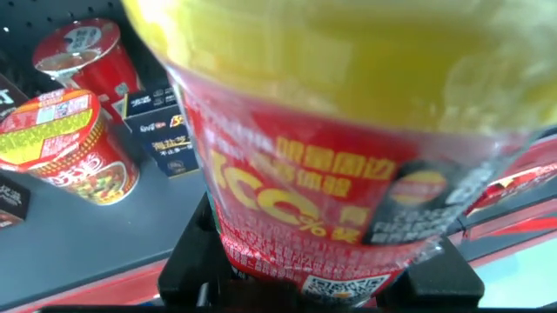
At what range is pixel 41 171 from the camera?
0.774 ft

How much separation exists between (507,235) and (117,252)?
1.221 m

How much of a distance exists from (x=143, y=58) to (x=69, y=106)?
173 mm

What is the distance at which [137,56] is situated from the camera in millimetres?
399

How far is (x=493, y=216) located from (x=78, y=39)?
875 mm

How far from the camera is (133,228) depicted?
30.4 cm

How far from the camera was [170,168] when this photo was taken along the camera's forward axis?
1.035 ft

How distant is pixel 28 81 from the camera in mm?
369

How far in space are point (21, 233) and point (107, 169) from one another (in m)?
0.135

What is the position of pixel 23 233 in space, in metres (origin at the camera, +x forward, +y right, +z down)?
(0.309, -0.277, 0.077)

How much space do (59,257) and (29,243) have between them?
0.043 meters

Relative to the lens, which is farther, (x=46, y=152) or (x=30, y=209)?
(x=30, y=209)

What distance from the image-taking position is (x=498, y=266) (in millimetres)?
1057

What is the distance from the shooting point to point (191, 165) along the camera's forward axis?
32.2 centimetres

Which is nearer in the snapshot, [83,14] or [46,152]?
[46,152]

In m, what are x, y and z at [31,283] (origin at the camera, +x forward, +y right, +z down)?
(0.279, -0.242, 0.119)

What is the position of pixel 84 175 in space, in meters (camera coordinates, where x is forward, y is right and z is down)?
(0.265, -0.181, 0.012)

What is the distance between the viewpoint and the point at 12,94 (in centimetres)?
34.9

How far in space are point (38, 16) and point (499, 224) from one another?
3.153 feet

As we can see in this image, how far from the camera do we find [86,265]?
28.6 cm
